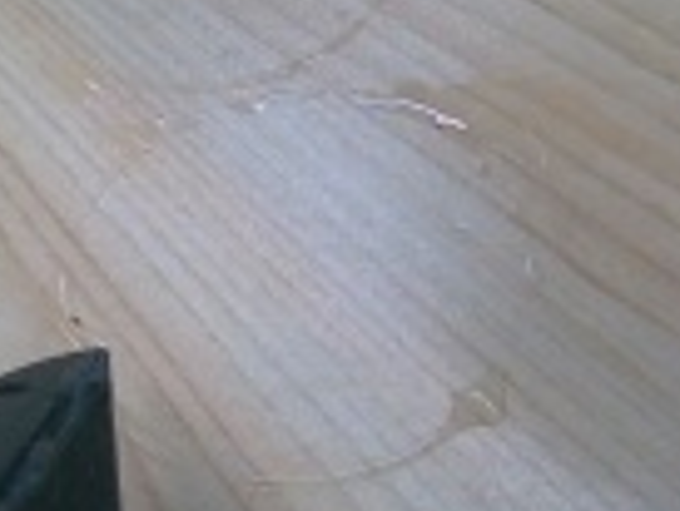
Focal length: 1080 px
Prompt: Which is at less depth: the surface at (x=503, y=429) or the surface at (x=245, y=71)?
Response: surface at (x=503, y=429)

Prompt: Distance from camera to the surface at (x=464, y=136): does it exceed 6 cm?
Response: yes

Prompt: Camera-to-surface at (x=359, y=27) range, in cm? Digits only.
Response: 14.5

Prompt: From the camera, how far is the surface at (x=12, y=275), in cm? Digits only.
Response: 12.4

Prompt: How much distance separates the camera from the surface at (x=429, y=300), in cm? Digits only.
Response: 12.0

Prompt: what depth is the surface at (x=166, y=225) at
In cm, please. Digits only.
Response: 12.8

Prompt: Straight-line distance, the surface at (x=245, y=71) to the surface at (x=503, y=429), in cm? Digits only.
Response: 5.9

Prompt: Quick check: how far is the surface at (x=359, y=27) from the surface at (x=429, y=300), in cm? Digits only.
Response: 4.3

